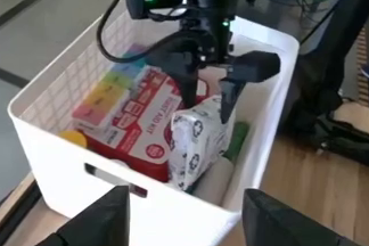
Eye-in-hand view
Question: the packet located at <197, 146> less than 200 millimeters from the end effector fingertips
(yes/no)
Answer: no

